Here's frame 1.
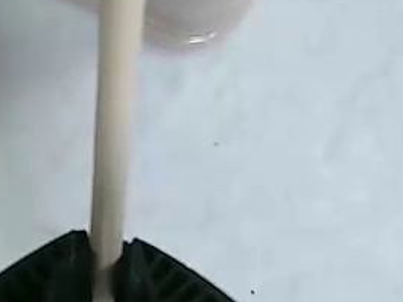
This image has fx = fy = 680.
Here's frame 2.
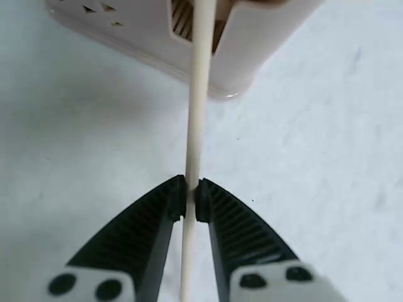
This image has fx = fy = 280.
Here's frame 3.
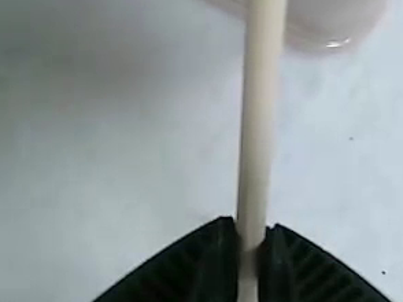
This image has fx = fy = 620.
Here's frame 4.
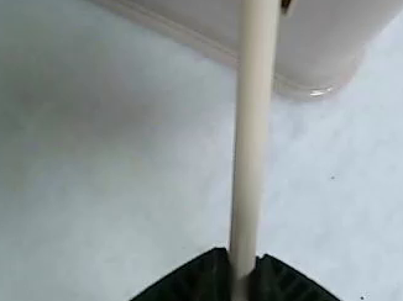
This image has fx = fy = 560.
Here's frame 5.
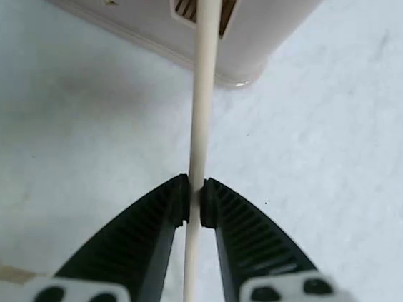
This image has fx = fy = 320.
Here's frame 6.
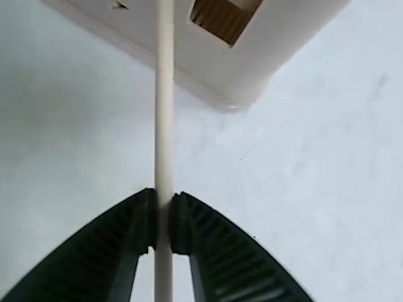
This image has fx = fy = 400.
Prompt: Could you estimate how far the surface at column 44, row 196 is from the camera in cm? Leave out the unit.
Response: 20.4

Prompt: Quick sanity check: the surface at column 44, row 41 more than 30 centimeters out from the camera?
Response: no

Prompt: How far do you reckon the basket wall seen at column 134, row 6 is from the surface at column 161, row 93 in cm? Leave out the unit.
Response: 7.4

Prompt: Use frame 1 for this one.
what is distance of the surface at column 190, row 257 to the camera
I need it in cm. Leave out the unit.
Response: 19.7

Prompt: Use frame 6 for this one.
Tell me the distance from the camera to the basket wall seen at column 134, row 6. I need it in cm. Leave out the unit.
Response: 18.8

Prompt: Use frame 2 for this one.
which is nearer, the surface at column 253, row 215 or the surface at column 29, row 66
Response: surface at column 253, row 215

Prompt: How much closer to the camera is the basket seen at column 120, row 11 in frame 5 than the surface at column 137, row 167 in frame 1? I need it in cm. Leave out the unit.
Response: 3.3

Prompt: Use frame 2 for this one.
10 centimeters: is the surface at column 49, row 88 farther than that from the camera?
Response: yes

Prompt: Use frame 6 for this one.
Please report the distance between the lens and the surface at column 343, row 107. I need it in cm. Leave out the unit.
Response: 25.4

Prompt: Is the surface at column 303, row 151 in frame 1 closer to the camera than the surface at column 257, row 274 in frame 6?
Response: no

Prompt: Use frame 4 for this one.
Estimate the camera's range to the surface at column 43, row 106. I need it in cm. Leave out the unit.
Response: 20.0

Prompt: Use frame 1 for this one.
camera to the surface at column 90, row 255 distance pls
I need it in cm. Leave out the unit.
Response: 13.3

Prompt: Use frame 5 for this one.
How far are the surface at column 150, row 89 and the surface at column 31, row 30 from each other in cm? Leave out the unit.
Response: 7.6

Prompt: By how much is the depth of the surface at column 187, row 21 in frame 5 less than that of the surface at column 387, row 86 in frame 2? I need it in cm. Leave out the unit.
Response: 7.7

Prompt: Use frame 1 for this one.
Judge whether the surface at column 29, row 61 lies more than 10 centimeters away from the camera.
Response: yes

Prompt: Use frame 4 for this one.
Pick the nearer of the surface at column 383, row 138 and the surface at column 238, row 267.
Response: surface at column 238, row 267

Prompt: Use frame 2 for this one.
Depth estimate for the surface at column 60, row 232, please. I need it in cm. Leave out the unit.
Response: 18.2

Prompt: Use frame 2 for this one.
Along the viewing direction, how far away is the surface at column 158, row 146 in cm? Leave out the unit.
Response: 19.2

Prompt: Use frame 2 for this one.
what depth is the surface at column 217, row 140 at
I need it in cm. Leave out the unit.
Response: 19.7

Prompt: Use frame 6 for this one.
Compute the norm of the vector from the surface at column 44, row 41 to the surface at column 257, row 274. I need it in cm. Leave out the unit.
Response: 18.5

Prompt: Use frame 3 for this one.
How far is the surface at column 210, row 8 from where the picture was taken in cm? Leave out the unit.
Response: 19.9

